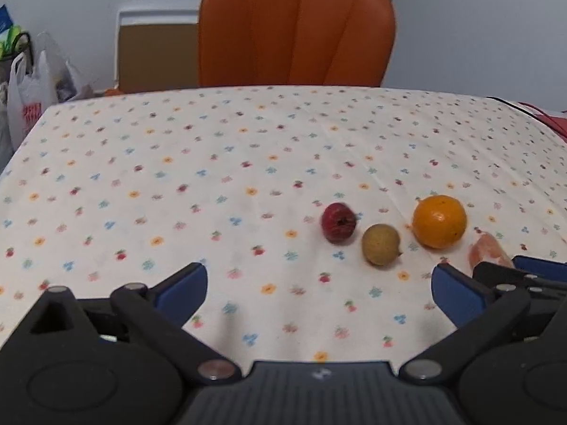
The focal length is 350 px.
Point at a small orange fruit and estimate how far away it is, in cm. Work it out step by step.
Position in the image: (439, 220)
Edge pixels: (431, 247), (447, 195)
Span in pixels = √((447 - 431)² + (247 - 195)²) = 54 px
Actual span ≈ 3.8 cm
Distance from the camera = focal length · actual span / span in pixels = 350 · 3.8 / 54 = 24.6 cm
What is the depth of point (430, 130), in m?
0.394
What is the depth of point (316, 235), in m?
0.240
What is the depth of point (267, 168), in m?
0.287
